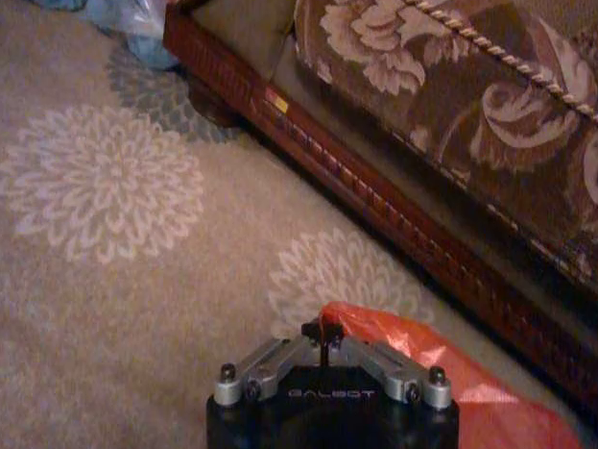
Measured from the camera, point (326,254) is 0.73 meters away.
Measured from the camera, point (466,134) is 0.51 meters away.
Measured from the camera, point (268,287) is 0.61 meters away.
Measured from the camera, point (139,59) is 0.83 meters away.
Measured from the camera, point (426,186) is 0.65 meters away.
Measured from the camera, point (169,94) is 0.80 meters away.
